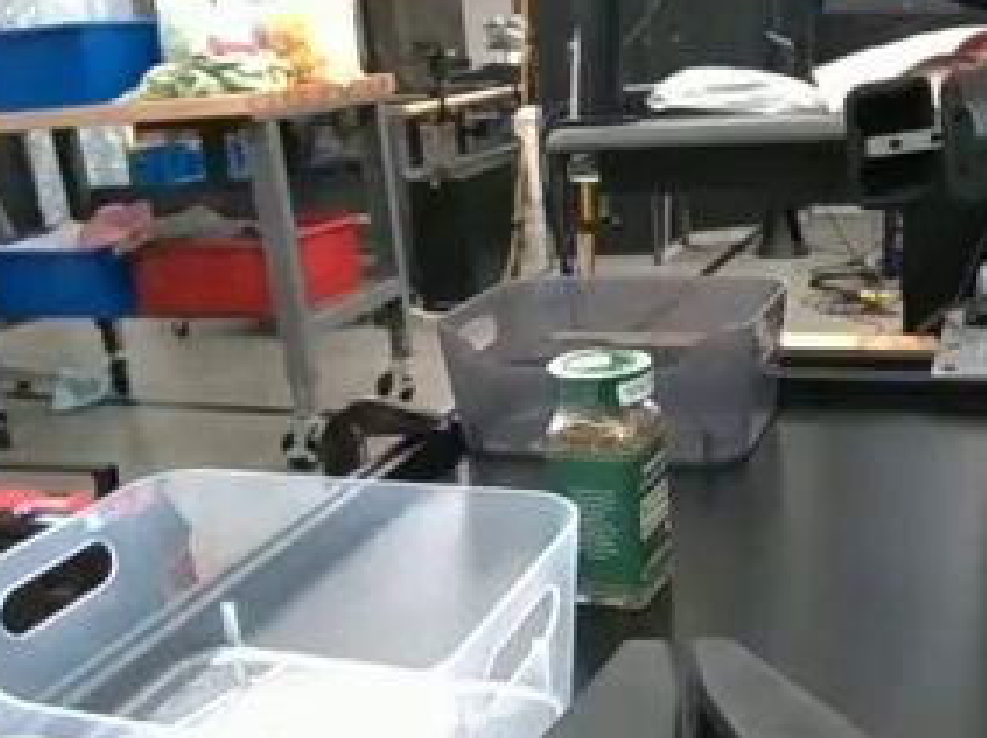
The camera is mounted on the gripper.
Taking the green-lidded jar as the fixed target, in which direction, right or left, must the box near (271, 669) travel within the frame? Right
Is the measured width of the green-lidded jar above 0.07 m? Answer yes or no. No
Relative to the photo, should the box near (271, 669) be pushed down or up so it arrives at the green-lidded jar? Up
